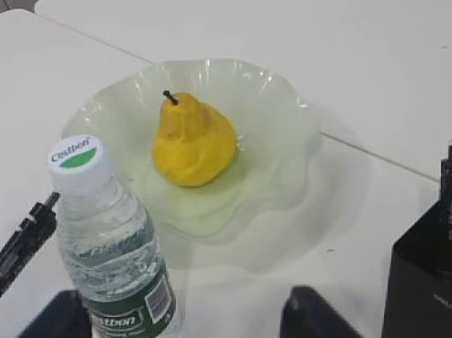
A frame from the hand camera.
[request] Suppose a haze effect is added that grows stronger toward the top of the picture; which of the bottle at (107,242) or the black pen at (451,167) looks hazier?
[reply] The black pen.
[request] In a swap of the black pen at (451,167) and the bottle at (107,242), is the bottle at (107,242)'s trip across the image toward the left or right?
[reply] Right.
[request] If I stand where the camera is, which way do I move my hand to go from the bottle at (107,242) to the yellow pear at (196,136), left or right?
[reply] Right.
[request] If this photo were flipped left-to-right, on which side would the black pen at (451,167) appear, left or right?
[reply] Left.
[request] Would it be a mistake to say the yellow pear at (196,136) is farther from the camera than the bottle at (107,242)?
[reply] No.
